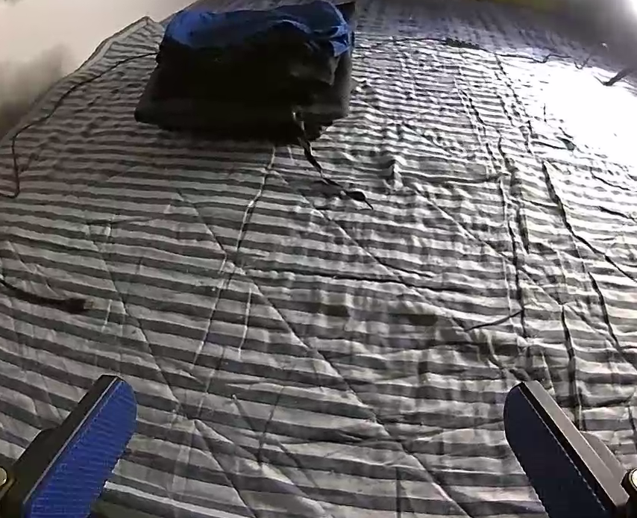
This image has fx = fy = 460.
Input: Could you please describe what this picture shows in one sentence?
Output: A dark bundle with blue material on top rests on a wrinkled, striped fabric surface with some dark cords or straps on it, seen between two blue-padded gripper fingers.
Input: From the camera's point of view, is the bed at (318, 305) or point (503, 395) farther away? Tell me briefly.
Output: The bed at (318, 305) is the farther one.
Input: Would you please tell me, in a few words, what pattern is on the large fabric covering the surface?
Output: Light and dark grey stripes
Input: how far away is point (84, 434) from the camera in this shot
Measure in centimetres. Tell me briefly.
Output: Somewhere near 8.3 centimetres.
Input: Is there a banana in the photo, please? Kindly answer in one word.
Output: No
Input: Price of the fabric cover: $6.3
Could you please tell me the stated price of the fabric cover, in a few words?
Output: $6.3
